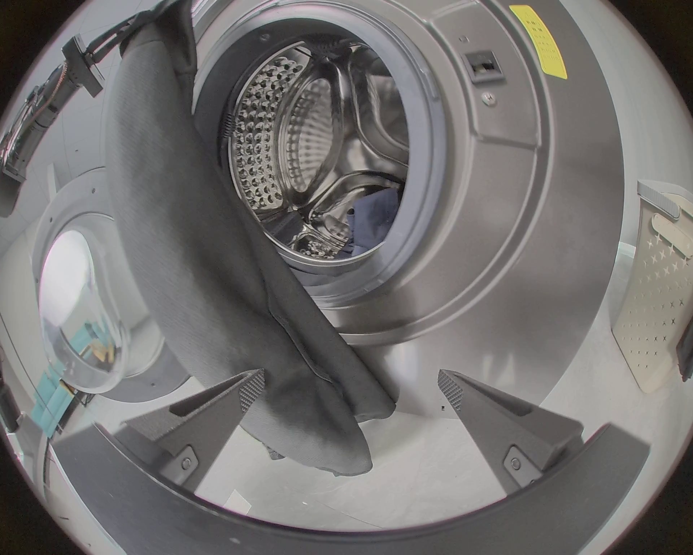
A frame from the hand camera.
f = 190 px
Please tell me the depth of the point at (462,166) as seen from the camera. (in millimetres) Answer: About 97mm.
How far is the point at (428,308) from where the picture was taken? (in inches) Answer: About 6.5in.
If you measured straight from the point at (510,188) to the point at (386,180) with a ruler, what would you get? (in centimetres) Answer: About 32.7cm.
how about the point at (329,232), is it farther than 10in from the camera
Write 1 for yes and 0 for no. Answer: 1
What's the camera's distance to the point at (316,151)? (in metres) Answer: About 0.411m.
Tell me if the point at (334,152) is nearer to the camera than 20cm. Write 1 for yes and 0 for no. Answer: 0
